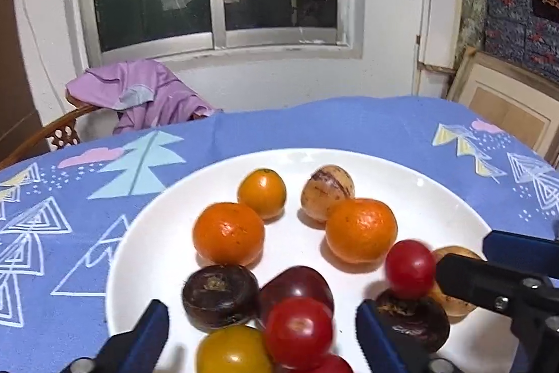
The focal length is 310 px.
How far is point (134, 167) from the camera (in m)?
0.32
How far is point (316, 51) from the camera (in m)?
1.12
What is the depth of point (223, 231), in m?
0.18
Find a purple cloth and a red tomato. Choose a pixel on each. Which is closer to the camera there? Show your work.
Purple cloth: at (144, 90), depth ≈ 80.0 cm
Red tomato: at (298, 336), depth ≈ 11.3 cm
Compare the depths: 11.3 < 80.0
Answer: red tomato
